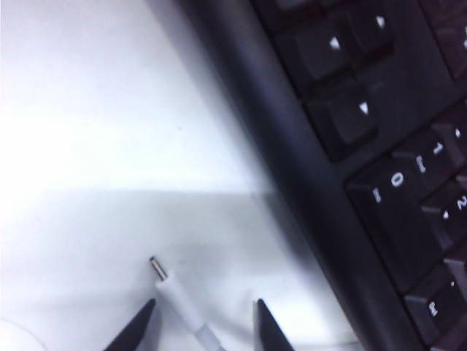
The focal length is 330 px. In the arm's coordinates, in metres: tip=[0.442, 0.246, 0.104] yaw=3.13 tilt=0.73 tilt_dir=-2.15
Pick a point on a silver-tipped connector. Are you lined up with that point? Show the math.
Silver-tipped connector: pixel (155, 263)
Spot straight below the gripper: (197, 294)
Error right in the image ≈ -0.013 m
Error up in the image ≈ 0.010 m
Image right, in the arm's axes = (cos(yaw), sin(yaw)) = (cos(3.13), sin(3.13)) = (-1.000, 0.012)
Image up, in the arm's axes = (-sin(yaw), cos(yaw)) = (-0.012, -1.000)
Move = error right * image right + error up * image up = -0.013 * (-1.000, 0.012) + 0.010 * (-0.012, -1.000) = (0.013, -0.010) m
Target = tip + move = (0.442, 0.246) + (0.013, -0.010) = (0.455, 0.236) m
Length of the move = sqrt(0.013^2 + (-0.010)^2) = 0.016 m
Lined up (within 0.02 m)? 0.016 < 0.02, so yes
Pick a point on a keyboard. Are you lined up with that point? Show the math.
Keyboard: pixel (346, 91)
Spot straight below the gripper: (197, 294)
Error right in the image ≈ 0.034 m
Error up in the image ≈ 0.061 m
Image right, in the arm's axes = (cos(yaw), sin(yaw)) = (cos(3.13), sin(3.13)) = (-1.000, 0.012)
Image up, in the arm's axes = (-sin(yaw), cos(yaw)) = (-0.012, -1.000)
Move = error right * image right + error up * image up = 0.034 * (-1.000, 0.012) + 0.061 * (-0.012, -1.000) = (-0.035, -0.061) m
Target = tip + move = (0.442, 0.246) + (-0.035, -0.061) = (0.407, 0.185) m
Length of the move = sqrt((-0.035)^2 + (-0.061)^2) = 0.070 m
Lined up (within 0.02 m)? 0.070 >= 0.02, so no
